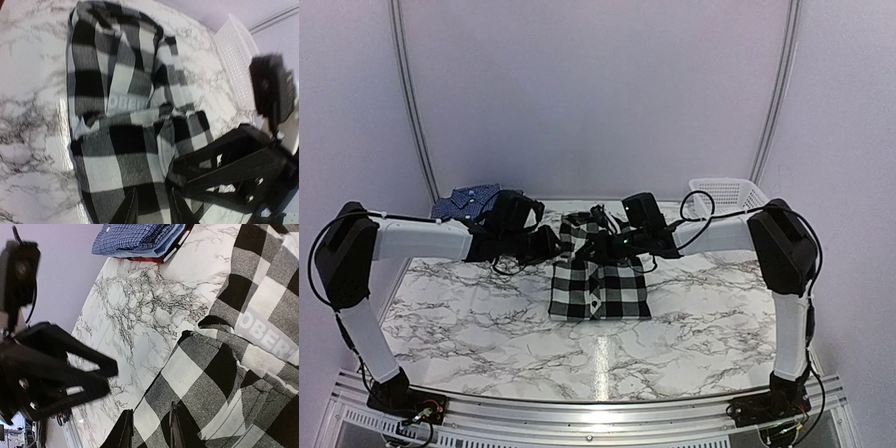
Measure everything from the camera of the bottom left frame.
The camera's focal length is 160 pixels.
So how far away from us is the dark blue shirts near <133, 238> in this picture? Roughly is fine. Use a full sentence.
From where the picture was taken, the dark blue shirts near <133, 238> is about 22cm away.
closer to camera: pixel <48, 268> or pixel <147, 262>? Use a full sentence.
Looking at pixel <48, 268> and pixel <147, 262>, the camera sits closer to pixel <147, 262>.
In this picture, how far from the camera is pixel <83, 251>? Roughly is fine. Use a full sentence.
Pixel <83, 251> lies at roughly 50cm from the camera.
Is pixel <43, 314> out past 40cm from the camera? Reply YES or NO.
YES
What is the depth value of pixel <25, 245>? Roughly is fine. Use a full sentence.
The z-distance from the camera to pixel <25, 245> is 8cm.
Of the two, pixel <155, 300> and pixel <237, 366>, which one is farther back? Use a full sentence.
Checking pixel <155, 300> against pixel <237, 366>, the farther from the camera turns out to be pixel <155, 300>.
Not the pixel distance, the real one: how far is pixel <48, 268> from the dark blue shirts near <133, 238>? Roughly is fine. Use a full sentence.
A string stretched from pixel <48, 268> to the dark blue shirts near <133, 238> would measure 41cm.
